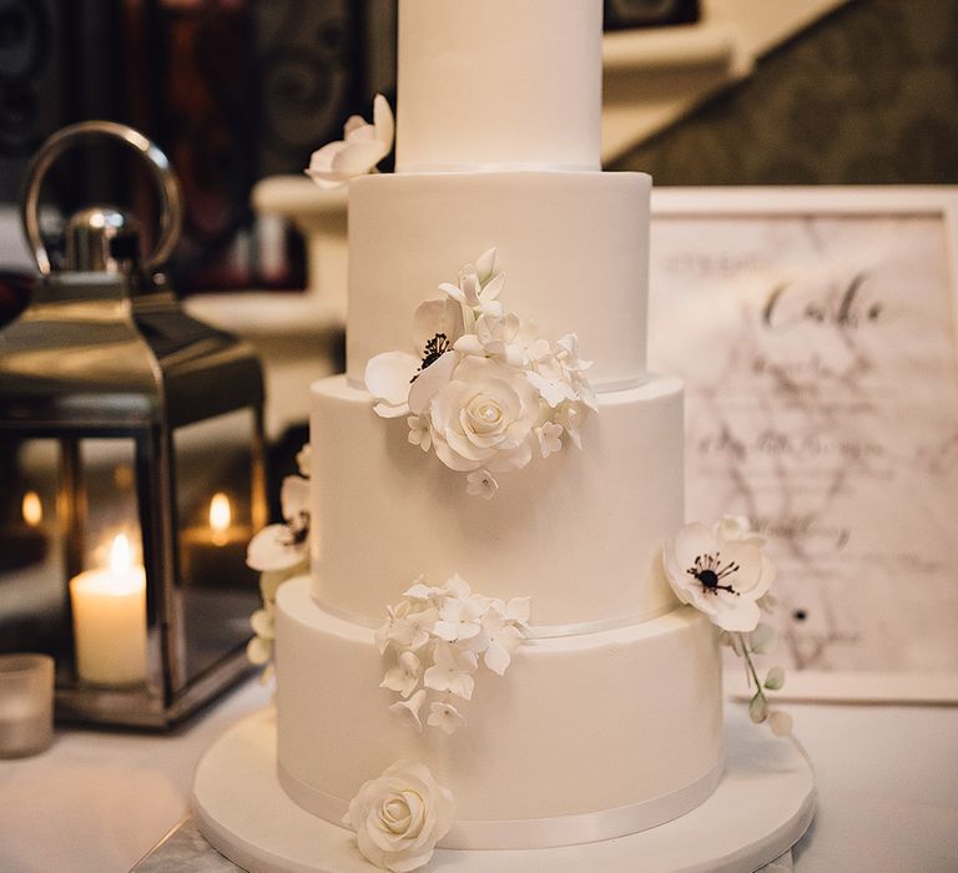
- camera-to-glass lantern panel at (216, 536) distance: 1.46 metres.
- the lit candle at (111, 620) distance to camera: 1.38 metres.
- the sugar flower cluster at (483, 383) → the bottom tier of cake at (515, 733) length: 0.23 metres.
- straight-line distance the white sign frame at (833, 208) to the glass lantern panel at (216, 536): 0.62 metres.
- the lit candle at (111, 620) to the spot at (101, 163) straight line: 0.82 metres.
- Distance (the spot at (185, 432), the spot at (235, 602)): 0.19 metres.
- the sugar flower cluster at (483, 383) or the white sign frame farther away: The white sign frame.
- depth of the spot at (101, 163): 2.04 metres.
